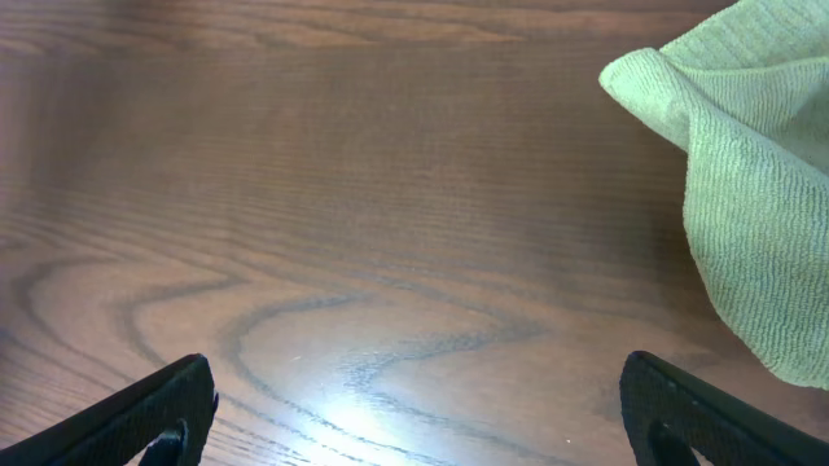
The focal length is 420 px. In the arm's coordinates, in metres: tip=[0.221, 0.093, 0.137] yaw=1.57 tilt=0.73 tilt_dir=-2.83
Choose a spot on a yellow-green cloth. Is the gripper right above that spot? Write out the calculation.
Yellow-green cloth: pixel (727, 91)
Where the gripper would land: (482, 360)
Gap right in the image: about 0.136 m
Gap up in the image: about 0.138 m
Image right, in the arm's axes = (cos(yaw), sin(yaw)) = (cos(1.57), sin(1.57)) = (0.001, 1.000)
Image up, in the arm's axes = (-sin(yaw), cos(yaw)) = (-1.000, 0.001)
Move = gap right * image right + gap up * image up = 0.136 * (0.001, 1.000) + 0.138 * (-1.000, 0.001) = (-0.138, 0.136) m
New position = tip + move = (0.221, 0.093) + (-0.138, 0.136) = (0.083, 0.229) m
Distance to move = sqrt((-0.138)^2 + 0.136^2) = 0.194 m
Lined up (within 0.02 m)? 0.194 >= 0.02, so no
